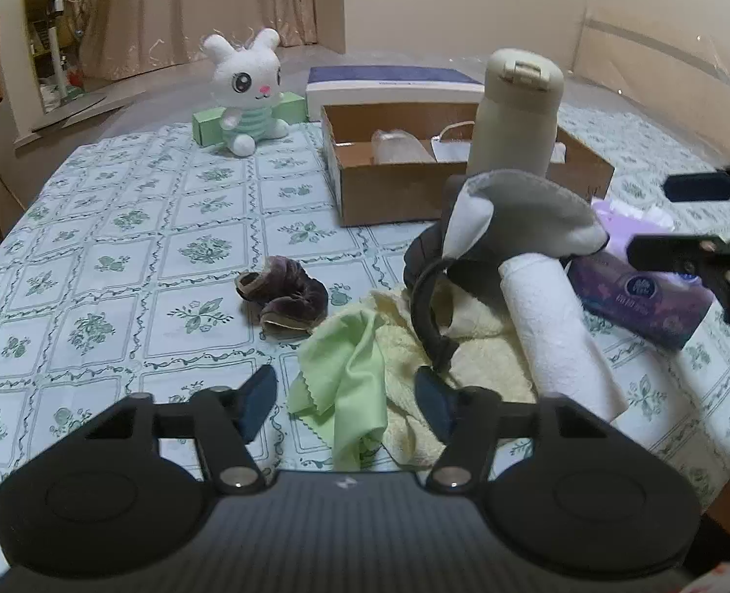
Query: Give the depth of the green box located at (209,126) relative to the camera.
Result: 50 cm
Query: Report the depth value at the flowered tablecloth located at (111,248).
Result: 31 cm
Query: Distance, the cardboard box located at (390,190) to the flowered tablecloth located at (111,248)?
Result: 29 cm
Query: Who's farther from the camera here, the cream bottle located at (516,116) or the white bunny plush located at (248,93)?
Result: The white bunny plush
